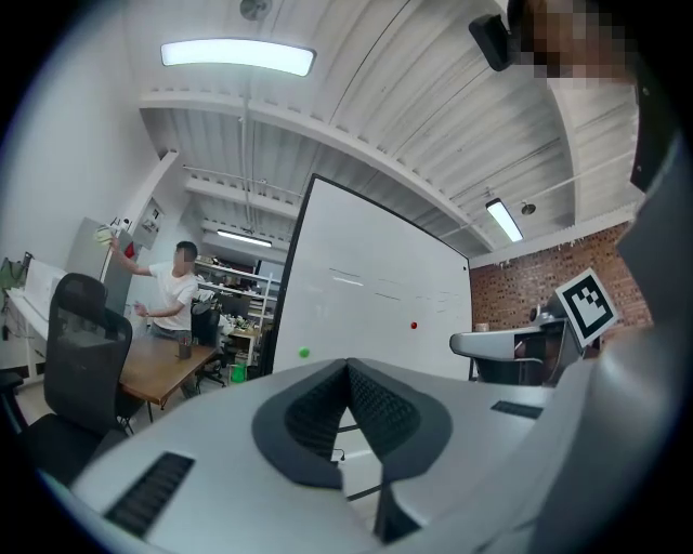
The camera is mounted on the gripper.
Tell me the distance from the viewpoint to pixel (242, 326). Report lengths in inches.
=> 117.3 in
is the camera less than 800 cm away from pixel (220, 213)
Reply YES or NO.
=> YES
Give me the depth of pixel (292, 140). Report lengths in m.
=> 1.693 m
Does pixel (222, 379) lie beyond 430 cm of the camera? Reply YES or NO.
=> NO
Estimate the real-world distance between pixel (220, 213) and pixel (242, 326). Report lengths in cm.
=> 286.6 cm
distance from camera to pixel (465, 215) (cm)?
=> 254.2 cm
